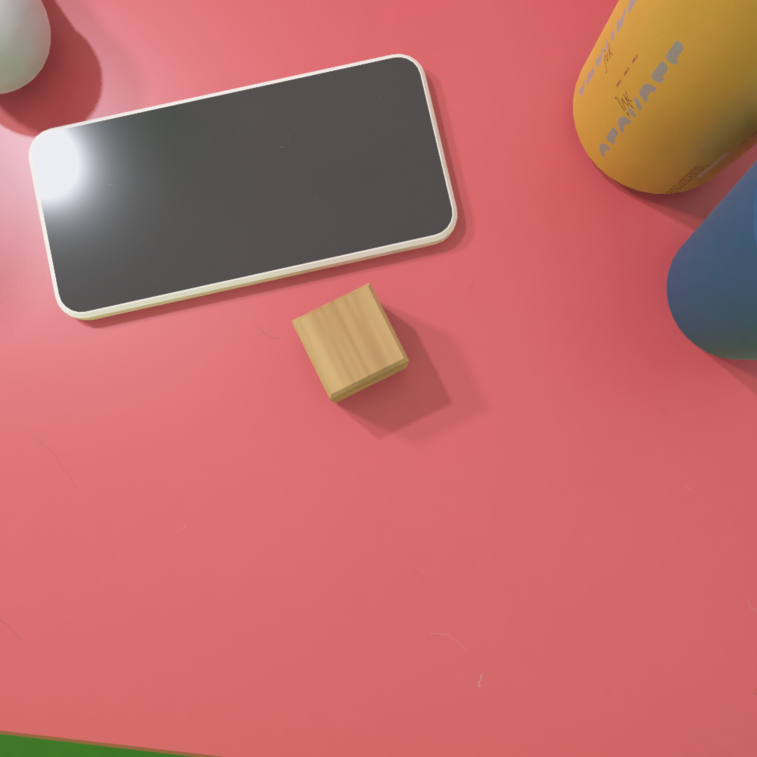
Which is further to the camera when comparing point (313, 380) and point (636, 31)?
point (313, 380)

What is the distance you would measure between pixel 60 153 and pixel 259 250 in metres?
0.082

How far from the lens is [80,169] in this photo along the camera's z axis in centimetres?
29.9

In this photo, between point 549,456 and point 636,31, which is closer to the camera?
point 636,31

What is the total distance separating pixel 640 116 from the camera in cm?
25.3

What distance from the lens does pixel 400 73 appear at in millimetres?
302

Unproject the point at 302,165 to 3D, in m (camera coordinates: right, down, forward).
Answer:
(-0.028, -0.079, 0.299)

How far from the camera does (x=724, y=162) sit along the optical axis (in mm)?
271

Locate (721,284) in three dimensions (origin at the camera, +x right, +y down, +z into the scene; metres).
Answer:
(0.102, -0.028, 0.241)

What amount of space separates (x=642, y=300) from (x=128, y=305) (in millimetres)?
190

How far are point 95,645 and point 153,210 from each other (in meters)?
0.160

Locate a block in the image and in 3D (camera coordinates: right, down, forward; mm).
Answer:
(351,343), at (-9, -12, 272)

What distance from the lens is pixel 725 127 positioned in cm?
23.7

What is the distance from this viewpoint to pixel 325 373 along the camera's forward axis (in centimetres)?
27.1

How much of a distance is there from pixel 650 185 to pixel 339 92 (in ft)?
0.389

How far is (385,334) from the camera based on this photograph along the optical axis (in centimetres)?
27.2

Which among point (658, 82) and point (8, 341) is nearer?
point (658, 82)

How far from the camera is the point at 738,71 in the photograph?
0.680ft
